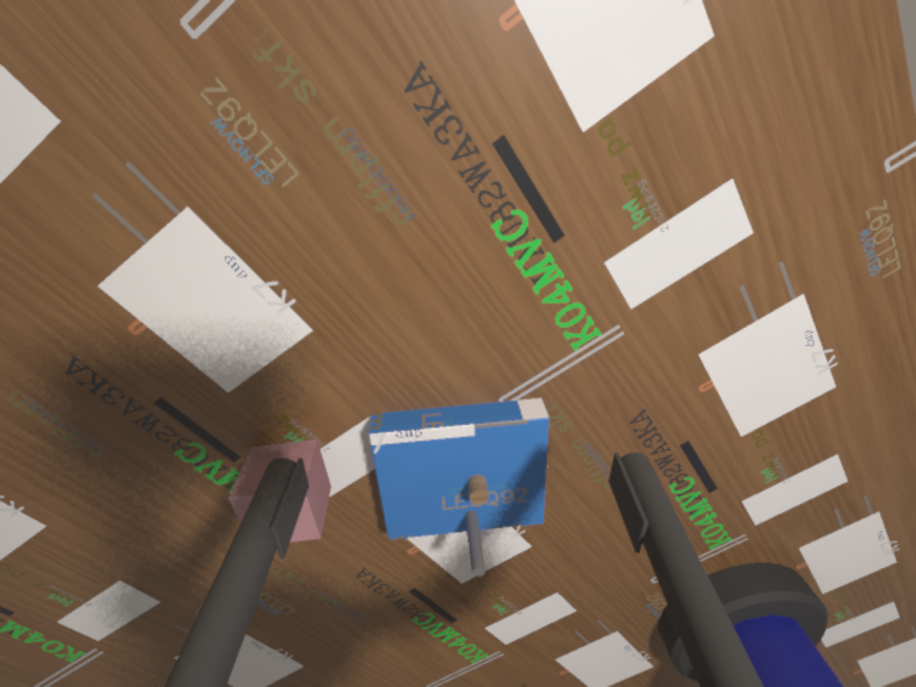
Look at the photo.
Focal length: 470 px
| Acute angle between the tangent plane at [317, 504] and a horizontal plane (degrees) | 89 |
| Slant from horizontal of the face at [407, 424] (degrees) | 88 |
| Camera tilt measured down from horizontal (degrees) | 61 |
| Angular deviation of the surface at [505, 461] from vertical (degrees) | 90 |
